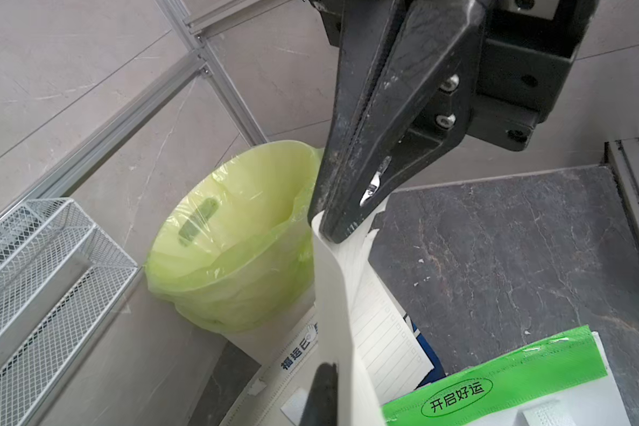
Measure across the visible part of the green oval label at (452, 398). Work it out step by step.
Real size ~ 5.1 cm
Opposite edges: (422, 413), (491, 381)
Size in the image = sqrt((491 - 422)**2 + (413 - 381)**2) = 76 px
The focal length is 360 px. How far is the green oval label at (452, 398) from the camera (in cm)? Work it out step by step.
Depth = focal length * real size / size in the image = 360 * 5.1 / 76 = 24.2 cm
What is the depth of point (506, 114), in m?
0.140
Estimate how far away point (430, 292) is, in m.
0.615
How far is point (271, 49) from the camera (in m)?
0.764
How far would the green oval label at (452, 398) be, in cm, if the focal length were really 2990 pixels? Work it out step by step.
Depth = focal length * real size / size in the image = 2990 * 5.1 / 76 = 200.6 cm
